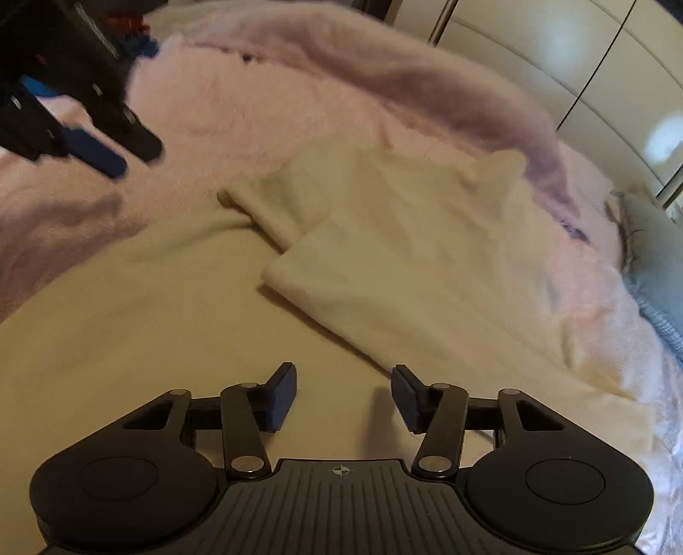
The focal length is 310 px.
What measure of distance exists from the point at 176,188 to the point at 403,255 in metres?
0.180

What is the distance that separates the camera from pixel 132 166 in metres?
0.210

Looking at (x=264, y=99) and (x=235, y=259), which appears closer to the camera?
(x=235, y=259)

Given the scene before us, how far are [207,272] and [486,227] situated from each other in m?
0.262

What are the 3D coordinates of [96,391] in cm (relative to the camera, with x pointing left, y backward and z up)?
(11.6, -11.8, -4.8)

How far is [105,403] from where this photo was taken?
4.58 inches

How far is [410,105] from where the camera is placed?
0.405 m

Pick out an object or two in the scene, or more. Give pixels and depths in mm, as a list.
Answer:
- cream garment (406,255): 229 mm
- purple blanket (406,86): 395 mm

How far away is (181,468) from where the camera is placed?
0.165 ft

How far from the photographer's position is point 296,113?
314 millimetres

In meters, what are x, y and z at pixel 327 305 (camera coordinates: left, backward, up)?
(0.002, -0.182, -0.006)

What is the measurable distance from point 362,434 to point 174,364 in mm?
102

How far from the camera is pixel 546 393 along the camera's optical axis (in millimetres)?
194

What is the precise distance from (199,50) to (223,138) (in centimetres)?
32.3

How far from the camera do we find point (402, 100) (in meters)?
0.406

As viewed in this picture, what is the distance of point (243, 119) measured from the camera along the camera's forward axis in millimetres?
285

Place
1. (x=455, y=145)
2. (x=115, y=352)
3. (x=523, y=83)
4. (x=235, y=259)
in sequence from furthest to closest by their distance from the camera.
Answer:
(x=523, y=83)
(x=455, y=145)
(x=235, y=259)
(x=115, y=352)

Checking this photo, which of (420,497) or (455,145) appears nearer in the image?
(420,497)
